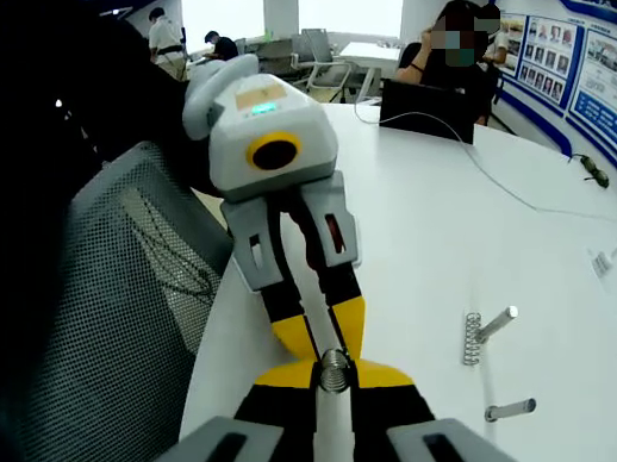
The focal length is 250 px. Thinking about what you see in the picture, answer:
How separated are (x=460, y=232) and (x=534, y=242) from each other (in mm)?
141

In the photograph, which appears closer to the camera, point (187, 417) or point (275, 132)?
point (275, 132)

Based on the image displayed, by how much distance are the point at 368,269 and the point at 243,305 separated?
135 mm

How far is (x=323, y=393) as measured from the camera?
0.571ft

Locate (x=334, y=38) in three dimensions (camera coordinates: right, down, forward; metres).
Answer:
(0.327, -3.277, 3.331)

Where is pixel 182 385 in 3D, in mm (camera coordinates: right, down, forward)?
(-133, 153, 197)

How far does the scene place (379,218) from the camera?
31.0 cm

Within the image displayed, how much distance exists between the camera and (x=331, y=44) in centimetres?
339.9

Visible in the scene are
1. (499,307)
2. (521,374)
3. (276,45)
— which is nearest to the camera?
(521,374)

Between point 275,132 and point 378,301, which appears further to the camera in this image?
point 378,301

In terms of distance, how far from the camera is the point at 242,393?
0.18 metres

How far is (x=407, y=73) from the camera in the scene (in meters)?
0.77

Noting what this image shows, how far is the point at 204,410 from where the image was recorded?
164 mm

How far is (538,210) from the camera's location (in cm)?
31.1

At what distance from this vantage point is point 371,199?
0.34m

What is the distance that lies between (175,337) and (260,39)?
4.61 metres

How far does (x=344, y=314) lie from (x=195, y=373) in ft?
0.52
